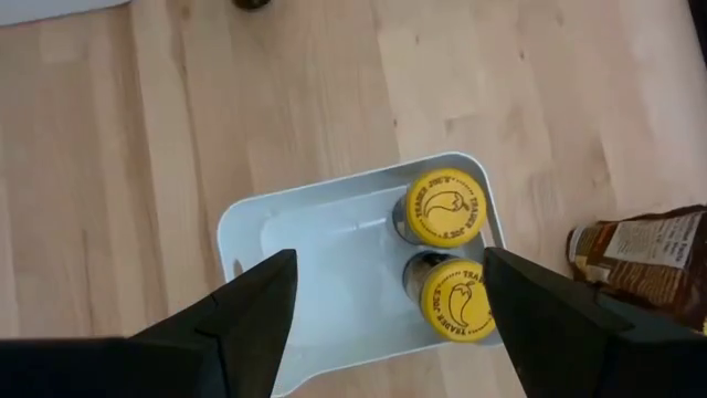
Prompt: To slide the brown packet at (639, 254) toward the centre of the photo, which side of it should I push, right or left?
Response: right

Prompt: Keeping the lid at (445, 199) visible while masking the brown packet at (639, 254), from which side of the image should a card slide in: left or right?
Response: right

